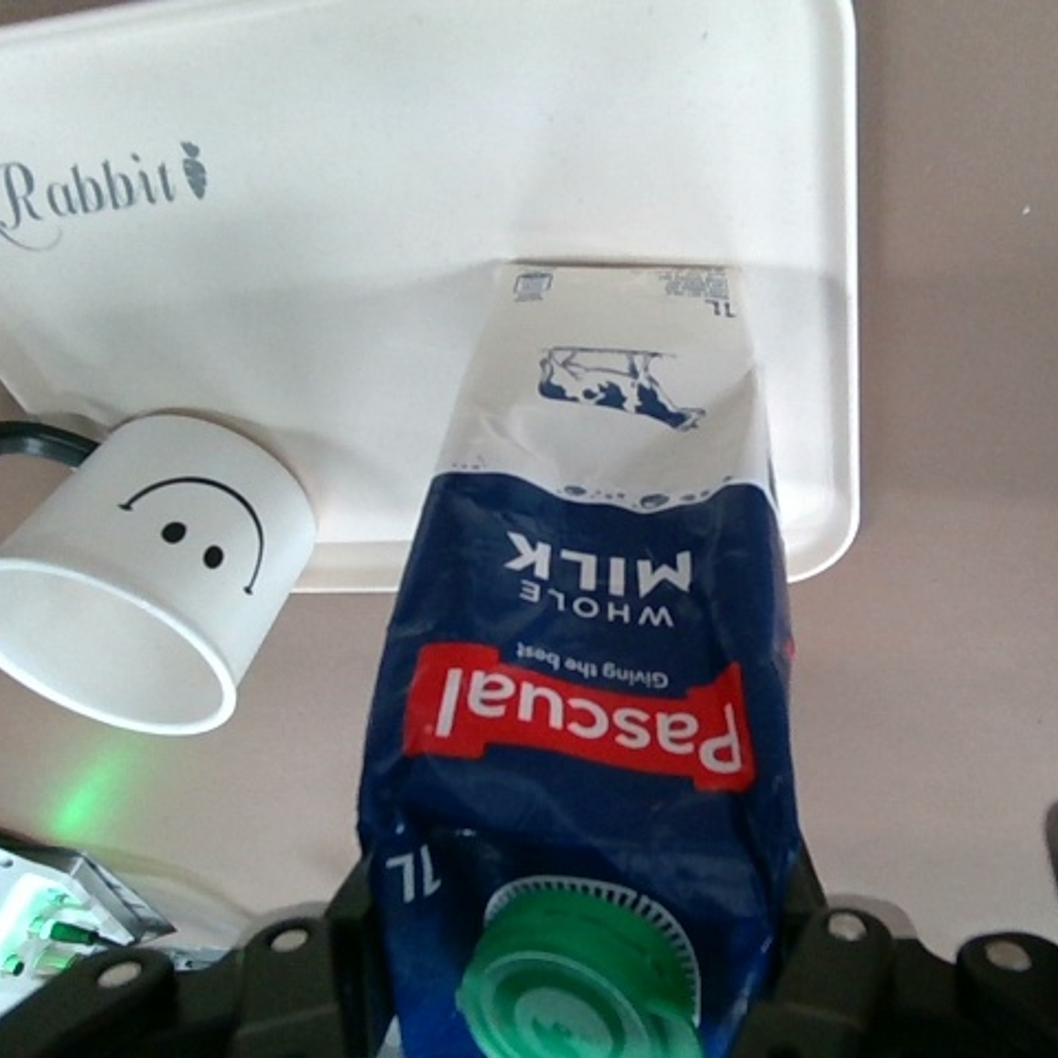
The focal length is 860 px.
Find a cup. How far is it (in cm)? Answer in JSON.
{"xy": [95, 616], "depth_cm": 31.9}
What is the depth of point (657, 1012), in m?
0.11
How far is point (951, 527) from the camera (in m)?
0.32
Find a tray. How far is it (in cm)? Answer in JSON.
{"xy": [241, 210], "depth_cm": 26.5}
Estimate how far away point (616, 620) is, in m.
0.15
